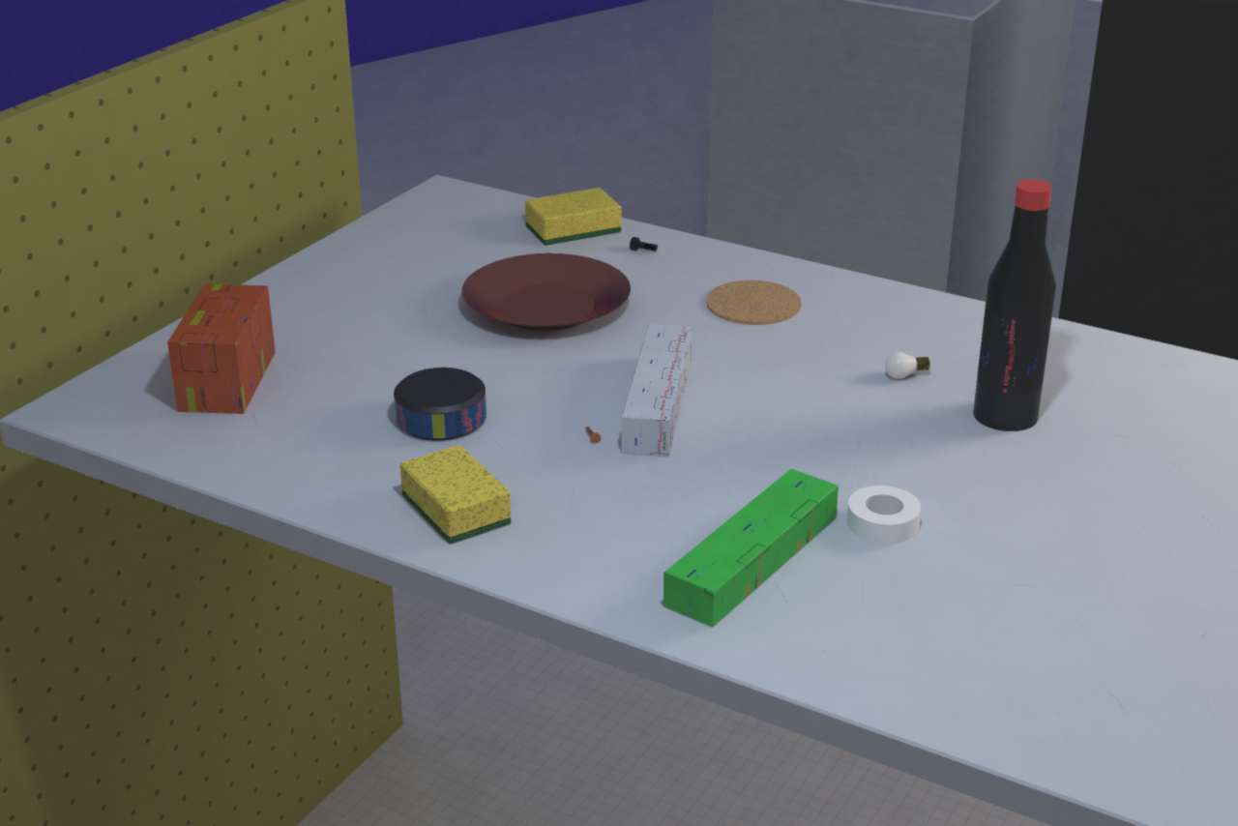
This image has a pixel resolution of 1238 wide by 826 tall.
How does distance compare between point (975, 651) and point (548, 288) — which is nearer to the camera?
point (975, 651)

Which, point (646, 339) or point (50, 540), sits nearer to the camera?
point (646, 339)

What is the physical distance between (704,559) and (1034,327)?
0.405m

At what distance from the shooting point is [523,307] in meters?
1.824

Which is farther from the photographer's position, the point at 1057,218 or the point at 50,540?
the point at 1057,218

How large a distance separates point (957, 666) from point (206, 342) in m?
0.744

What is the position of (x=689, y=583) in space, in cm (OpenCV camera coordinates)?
(5.4, 13.2, 134.2)

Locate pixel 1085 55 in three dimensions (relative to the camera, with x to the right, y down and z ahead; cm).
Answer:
(147.7, -113.1, 550.4)

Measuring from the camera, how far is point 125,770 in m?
2.128

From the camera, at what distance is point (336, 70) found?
214.3 cm

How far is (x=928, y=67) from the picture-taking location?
295.9 centimetres

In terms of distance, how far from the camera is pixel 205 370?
1615 millimetres

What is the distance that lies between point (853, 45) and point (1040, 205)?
5.151 feet

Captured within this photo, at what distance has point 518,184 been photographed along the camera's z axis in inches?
180.49

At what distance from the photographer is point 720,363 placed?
1724mm

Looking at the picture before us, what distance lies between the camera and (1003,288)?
154.5cm

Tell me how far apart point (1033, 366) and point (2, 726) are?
1180 mm
